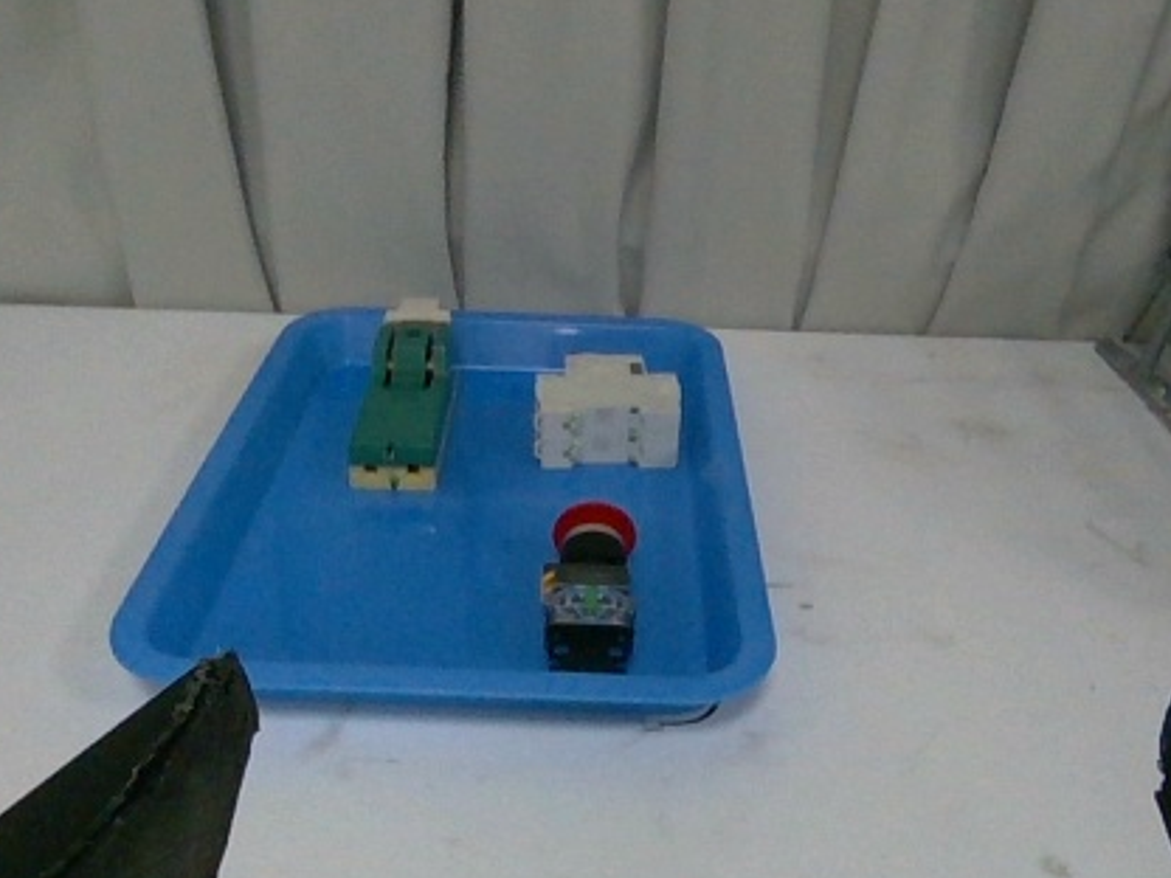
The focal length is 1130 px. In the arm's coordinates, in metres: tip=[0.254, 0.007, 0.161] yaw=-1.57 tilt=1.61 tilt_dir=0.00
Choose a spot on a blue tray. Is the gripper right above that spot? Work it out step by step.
Blue tray: at (353, 597)
Spot straight below the gripper: below the image
Error right in the image ≈ -0.106 m
Error up in the image ≈ 0.334 m
Image right, in the arm's axes = (cos(yaw), sin(yaw)) = (cos(-1.57), sin(-1.57)) = (0.001, -1.000)
Image up, in the arm's axes = (-sin(yaw), cos(yaw)) = (1.000, 0.001)
Move = error right × image right + error up × image up = -0.106 × (0.001, -1.000) + 0.334 × (1.000, 0.001) = (0.334, 0.106) m
Goal = tip + move = (0.254, 0.007) + (0.334, 0.106) = (0.588, 0.113) m
Distance to move = √(0.334² + 0.106²) = 0.350 m
Lined up (within 0.02 m)? 0.350 ≥ 0.02, so no
